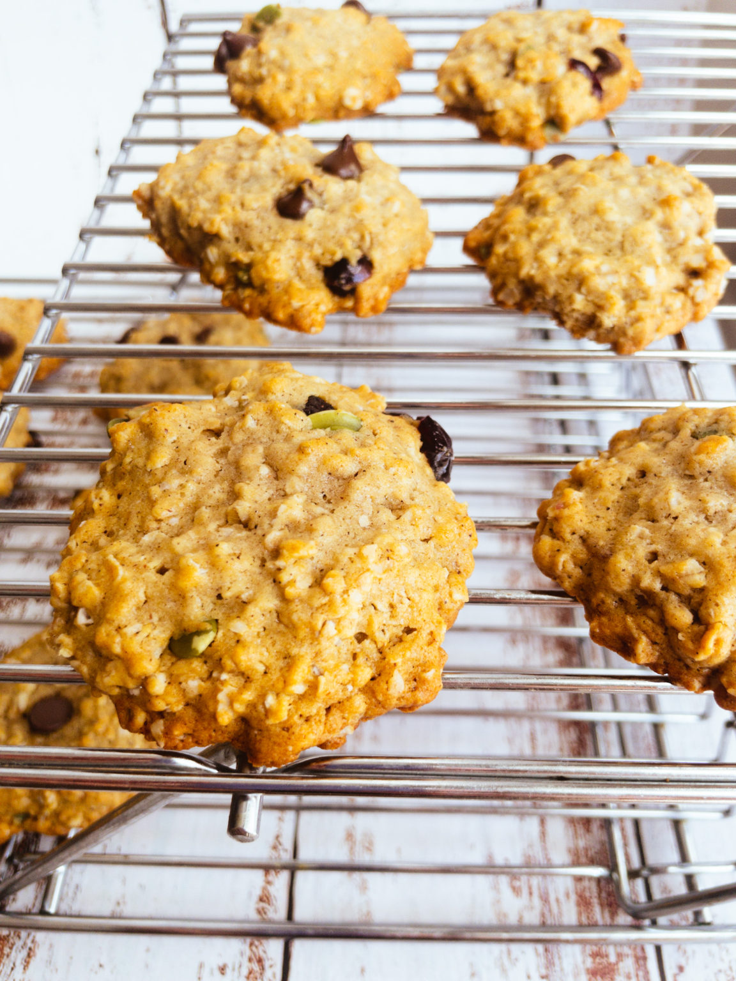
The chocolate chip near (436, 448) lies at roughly 172 mm from the camera.
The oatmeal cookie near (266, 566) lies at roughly 148 mm from the camera.
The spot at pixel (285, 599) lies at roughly 145 mm from the camera.
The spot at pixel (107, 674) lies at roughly 146 mm from the camera.
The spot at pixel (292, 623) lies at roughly 144 mm from the camera.
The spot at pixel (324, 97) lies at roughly 236 mm from the camera.
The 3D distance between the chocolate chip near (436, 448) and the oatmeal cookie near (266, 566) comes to 40 mm.
